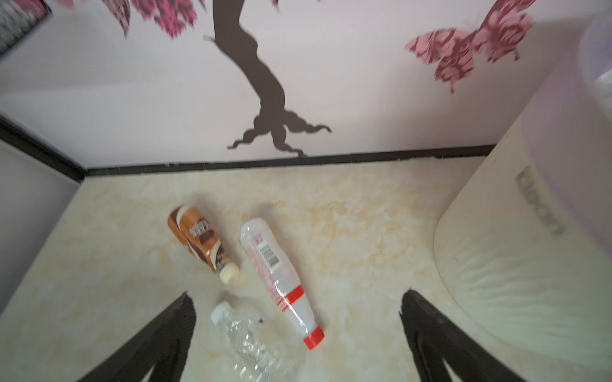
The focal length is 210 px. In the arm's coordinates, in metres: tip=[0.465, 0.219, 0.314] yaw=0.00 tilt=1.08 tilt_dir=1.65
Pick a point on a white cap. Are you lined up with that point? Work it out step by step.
White cap: pixel (224, 309)
Spot straight below the gripper: (326, 329)
Gap right in the image ≈ -0.161 m
Gap up in the image ≈ 0.027 m
Image right, in the arm's axes = (cos(yaw), sin(yaw)) = (cos(0.00), sin(0.00)) = (1.000, 0.000)
Image up, in the arm's axes = (-sin(yaw), cos(yaw)) = (0.000, 1.000)
Move = gap right × image right + gap up × image up = -0.161 × (1.000, 0.000) + 0.027 × (0.000, 1.000) = (-0.161, 0.027) m
New position = tip + move = (0.465, 0.219) + (-0.161, 0.027) = (0.304, 0.246) m
Distance to move = √((-0.161)² + 0.027²) = 0.163 m
Lined up (within 0.02 m)? 0.163 ≥ 0.02, so no
